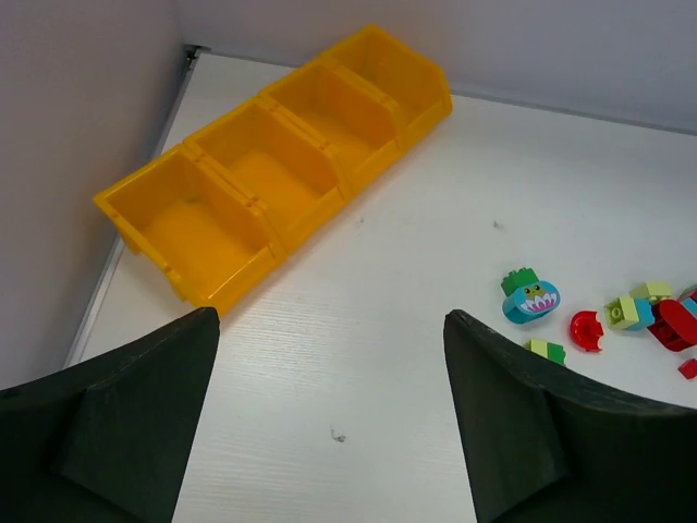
The spot at pixel x=582, y=144 is at a depth of 0.689 m.
Weighing the spot at pixel x=98, y=377 against the spot at pixel x=589, y=487 for camera distance, the nearer is the spot at pixel x=589, y=487.
As for the spot at pixel x=492, y=145 and the spot at pixel x=132, y=243, the farther away is the spot at pixel x=492, y=145.
The estimated depth of the spot at pixel x=636, y=130 from the camera is 0.719 m.
The distance between the camera and the spot at pixel x=86, y=204 comes out to 0.499 m.
